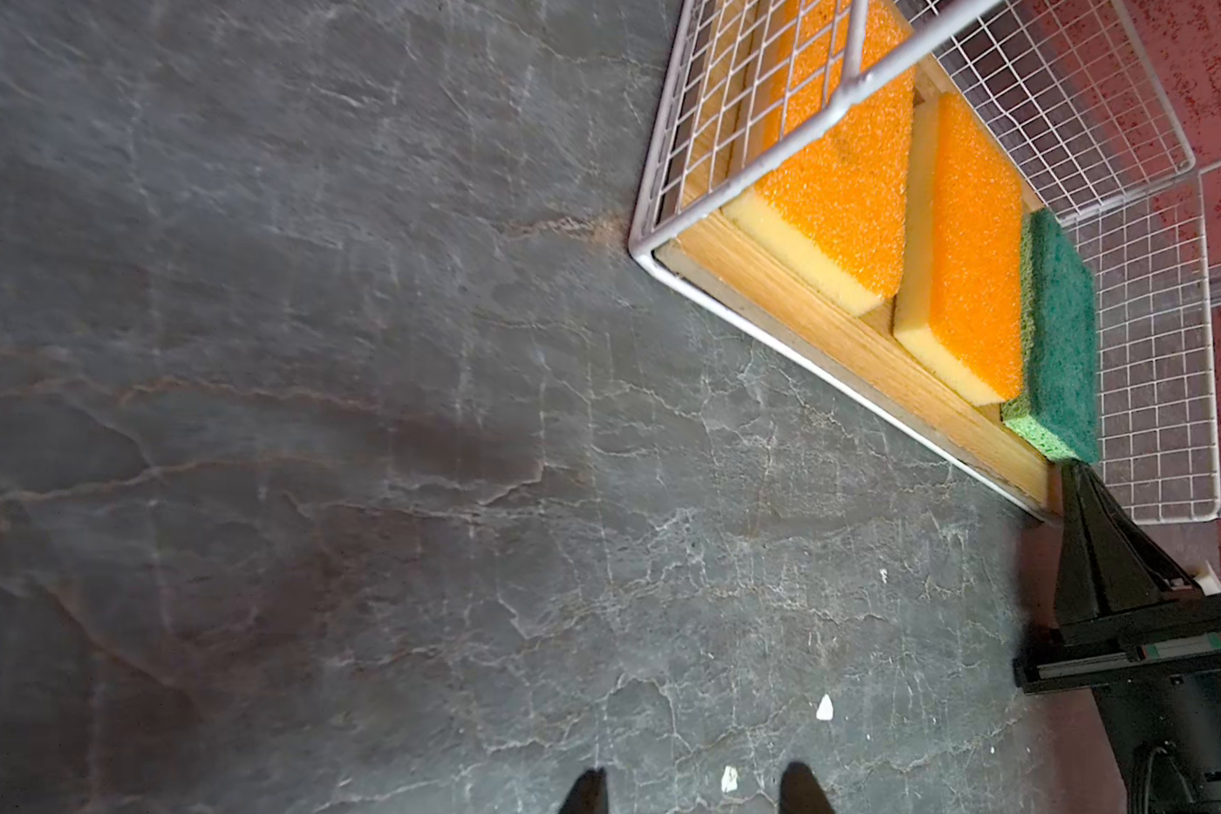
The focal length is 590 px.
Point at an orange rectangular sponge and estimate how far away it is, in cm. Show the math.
Position in the image: (958, 301)
Edge pixels: (958, 392), (959, 97)
Apparent size = √((959 - 958)² + (392 - 97)²) = 295 px
Real size ≈ 12.6 cm
Depth = focal length · real size / apparent size = 590 · 12.6 / 295 = 25.2 cm
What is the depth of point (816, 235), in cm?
19.0
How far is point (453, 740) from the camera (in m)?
0.136
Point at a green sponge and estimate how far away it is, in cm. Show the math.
Position in the image: (1052, 413)
Edge pixels: (1050, 214), (1050, 459)
Apparent size = 459 - 214 = 245 px
Real size ≈ 12.3 cm
Depth = focal length · real size / apparent size = 590 · 12.3 / 245 = 29.6 cm
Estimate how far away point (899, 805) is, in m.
0.234
